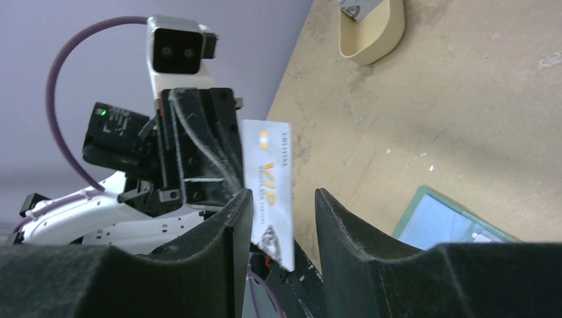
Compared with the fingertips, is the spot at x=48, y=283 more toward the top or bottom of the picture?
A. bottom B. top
A. bottom

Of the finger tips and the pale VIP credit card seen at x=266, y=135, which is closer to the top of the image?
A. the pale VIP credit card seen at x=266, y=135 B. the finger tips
A. the pale VIP credit card seen at x=266, y=135

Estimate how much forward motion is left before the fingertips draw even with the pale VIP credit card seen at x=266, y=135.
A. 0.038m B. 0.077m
A. 0.038m

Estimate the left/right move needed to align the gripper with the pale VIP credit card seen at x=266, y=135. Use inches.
0.4in left

